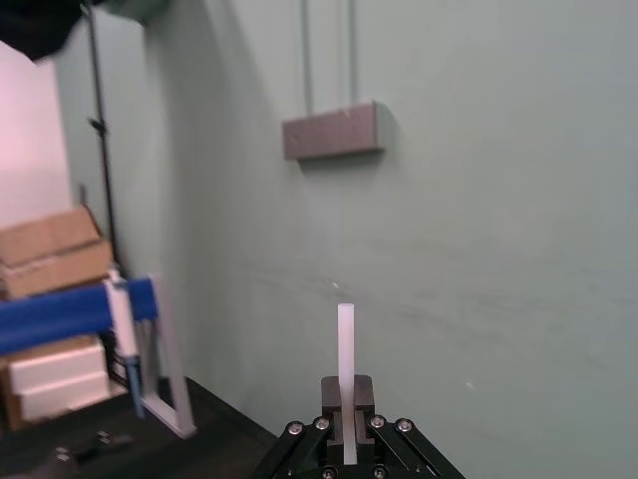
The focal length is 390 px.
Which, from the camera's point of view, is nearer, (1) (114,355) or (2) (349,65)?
(2) (349,65)

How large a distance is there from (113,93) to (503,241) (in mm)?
1718

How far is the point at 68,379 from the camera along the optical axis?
5.112 feet

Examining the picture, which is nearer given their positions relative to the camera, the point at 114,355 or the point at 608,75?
the point at 608,75

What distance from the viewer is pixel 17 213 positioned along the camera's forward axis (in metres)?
2.144

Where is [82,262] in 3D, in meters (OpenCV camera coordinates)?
(-1.031, 0.073, 1.669)

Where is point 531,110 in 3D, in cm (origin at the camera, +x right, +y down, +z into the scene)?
(31.2, -20.2, 58.1)

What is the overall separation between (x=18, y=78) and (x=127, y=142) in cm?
108.3

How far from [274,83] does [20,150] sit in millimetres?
1941

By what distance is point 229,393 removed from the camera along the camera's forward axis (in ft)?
4.319

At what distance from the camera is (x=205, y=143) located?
121.0 centimetres

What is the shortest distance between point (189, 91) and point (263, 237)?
563mm

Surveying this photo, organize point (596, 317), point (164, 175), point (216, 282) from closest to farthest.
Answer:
point (596, 317)
point (216, 282)
point (164, 175)

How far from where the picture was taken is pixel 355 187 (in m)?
0.831

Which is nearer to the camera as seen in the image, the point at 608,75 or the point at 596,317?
the point at 608,75

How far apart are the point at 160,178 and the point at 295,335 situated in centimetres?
83.7

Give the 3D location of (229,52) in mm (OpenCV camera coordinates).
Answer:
(-256, -531, 1071)

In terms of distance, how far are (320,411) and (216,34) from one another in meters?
1.067

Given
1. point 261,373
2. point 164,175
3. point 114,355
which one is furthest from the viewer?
point 114,355

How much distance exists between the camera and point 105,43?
5.474ft

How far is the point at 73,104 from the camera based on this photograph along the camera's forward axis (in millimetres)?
2093

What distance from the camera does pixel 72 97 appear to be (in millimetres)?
2092

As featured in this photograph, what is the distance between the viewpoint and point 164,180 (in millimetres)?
1438
